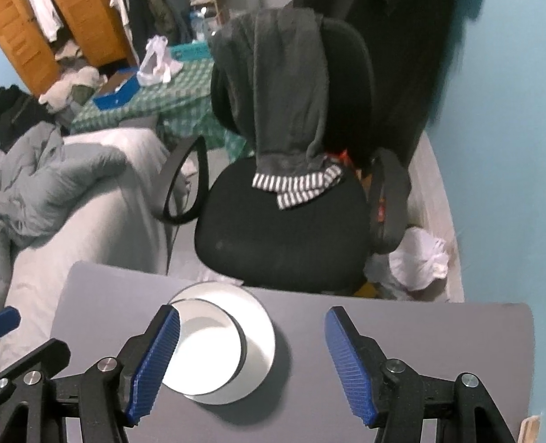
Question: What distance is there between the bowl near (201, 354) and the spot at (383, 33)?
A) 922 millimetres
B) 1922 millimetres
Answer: A) 922 millimetres

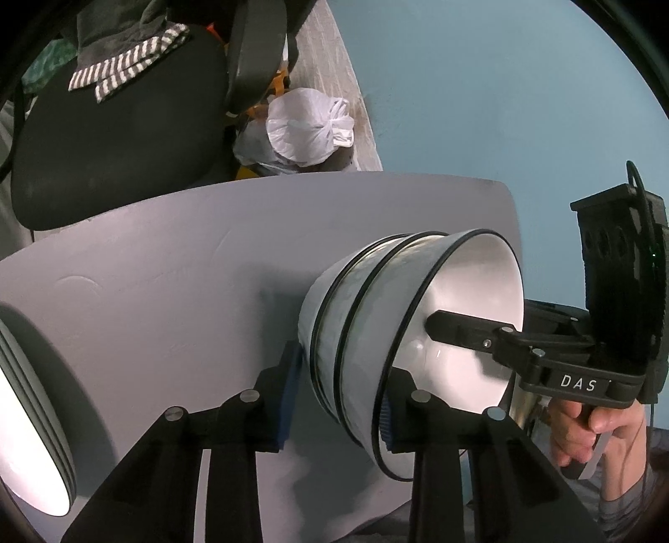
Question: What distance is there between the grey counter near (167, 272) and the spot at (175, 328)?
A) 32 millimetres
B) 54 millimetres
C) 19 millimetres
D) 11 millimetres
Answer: A) 32 millimetres

